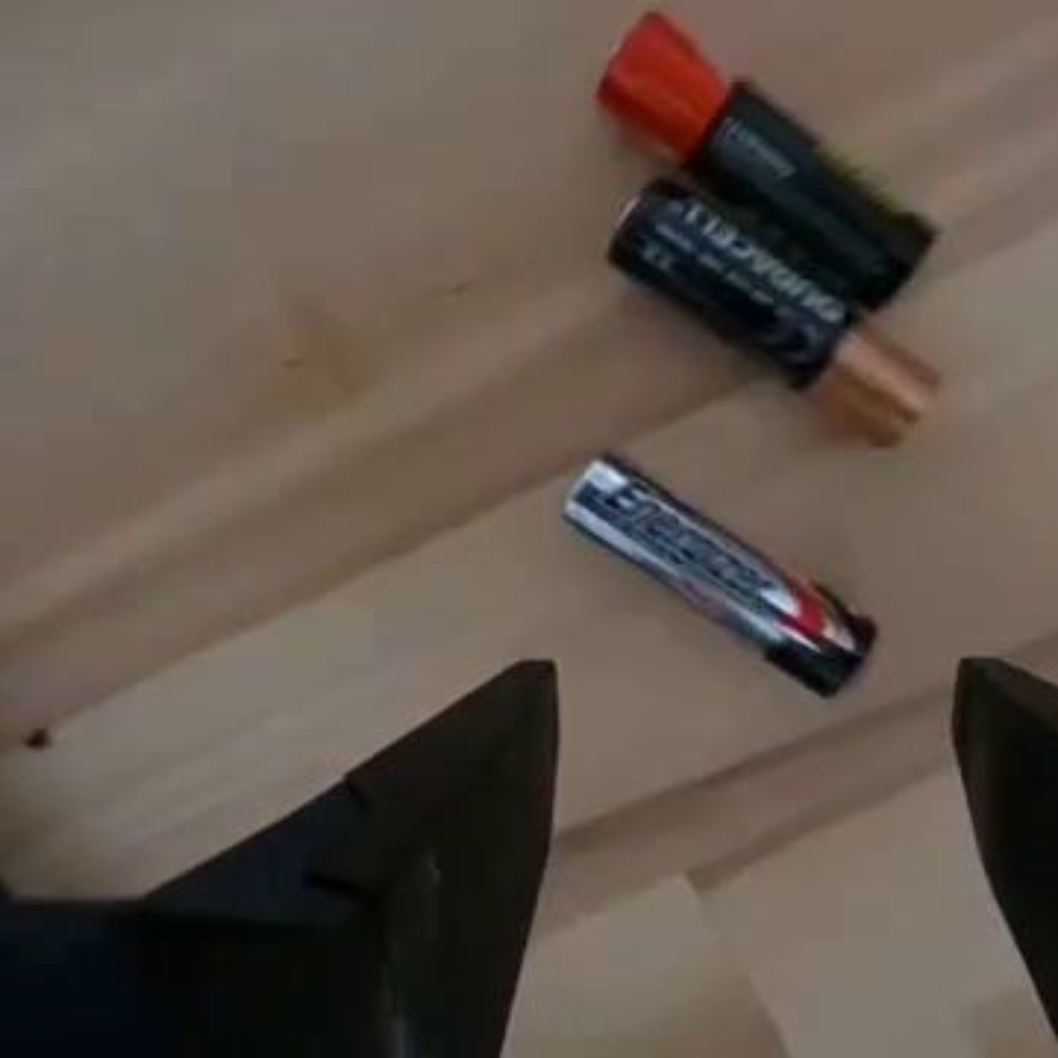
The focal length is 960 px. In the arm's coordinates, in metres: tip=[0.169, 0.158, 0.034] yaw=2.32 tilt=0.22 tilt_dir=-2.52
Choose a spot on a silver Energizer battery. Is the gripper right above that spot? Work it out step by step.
Silver Energizer battery: pixel (756, 598)
Going straight down, the gripper lands at: (726, 641)
Offset right in the image ≈ 0.003 m
Offset up in the image ≈ 0.006 m
Image right, in the arm's axes = (cos(yaw), sin(yaw)) = (cos(2.32), sin(2.32)) = (-0.681, 0.732)
Image up, in the arm's axes = (-sin(yaw), cos(yaw)) = (-0.732, -0.681)
Move = offset right · image right + offset up · image up = 0.003 · (-0.681, 0.732) + 0.006 · (-0.732, -0.681) = (-0.006, -0.002) m
Target = tip + move = (0.169, 0.158) + (-0.006, -0.002) = (0.163, 0.156) m
Length of the move = √((-0.006)² + (-0.002)²) = 0.006 m
Lined up (within 0.02 m)? 0.006 < 0.02, so yes
